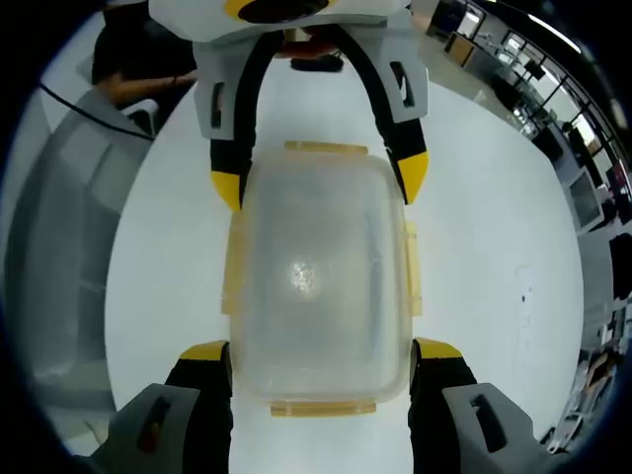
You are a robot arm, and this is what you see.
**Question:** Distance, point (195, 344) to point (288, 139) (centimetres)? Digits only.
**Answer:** 24.8

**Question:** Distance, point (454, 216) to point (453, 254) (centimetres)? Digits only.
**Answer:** 5.1

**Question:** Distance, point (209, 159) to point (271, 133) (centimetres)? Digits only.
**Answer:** 8.2

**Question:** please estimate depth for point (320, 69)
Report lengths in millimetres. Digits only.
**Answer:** 290

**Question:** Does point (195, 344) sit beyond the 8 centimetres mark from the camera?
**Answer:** yes

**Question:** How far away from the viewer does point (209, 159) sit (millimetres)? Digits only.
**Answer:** 214

